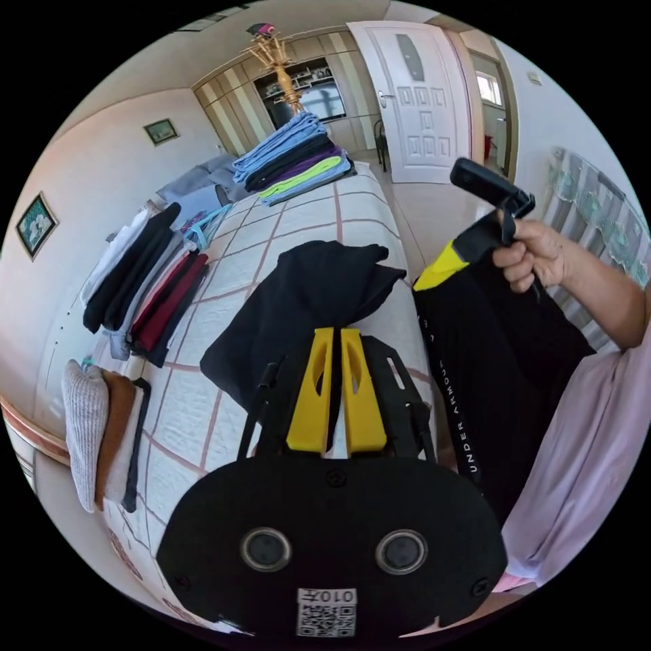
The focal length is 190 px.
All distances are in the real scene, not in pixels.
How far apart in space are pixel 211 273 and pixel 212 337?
32.7 centimetres

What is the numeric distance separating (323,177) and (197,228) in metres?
0.779

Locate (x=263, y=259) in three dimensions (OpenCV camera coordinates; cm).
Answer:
(-19.0, -21.9, 52.0)

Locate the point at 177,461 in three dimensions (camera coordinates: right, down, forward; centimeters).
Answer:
(-33.4, 28.5, 28.2)

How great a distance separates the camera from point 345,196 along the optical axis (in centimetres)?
59.4

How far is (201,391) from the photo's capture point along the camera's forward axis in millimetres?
352

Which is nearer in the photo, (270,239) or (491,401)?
(491,401)

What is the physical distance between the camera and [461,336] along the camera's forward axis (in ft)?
1.024

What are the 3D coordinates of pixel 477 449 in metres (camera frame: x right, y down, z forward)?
(0.257, 0.200, 0.227)

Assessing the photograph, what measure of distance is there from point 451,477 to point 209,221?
1.453 m

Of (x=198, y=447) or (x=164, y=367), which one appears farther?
(x=164, y=367)

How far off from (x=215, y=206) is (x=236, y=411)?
92.95 inches

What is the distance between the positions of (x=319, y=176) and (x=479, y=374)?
926mm

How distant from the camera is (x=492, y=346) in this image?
268mm

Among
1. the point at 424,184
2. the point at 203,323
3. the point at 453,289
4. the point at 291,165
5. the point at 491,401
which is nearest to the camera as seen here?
the point at 491,401

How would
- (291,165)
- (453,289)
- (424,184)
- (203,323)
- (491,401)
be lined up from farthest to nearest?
(424,184) > (291,165) > (203,323) > (453,289) > (491,401)

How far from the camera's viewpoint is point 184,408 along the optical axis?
13.60 inches

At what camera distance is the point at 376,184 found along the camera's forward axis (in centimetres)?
67.0

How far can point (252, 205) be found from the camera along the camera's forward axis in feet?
2.861

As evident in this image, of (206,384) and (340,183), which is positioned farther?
(340,183)

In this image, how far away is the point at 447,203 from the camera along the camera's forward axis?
1.616 metres

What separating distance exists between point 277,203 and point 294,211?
213 millimetres

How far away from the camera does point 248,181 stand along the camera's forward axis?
652 mm
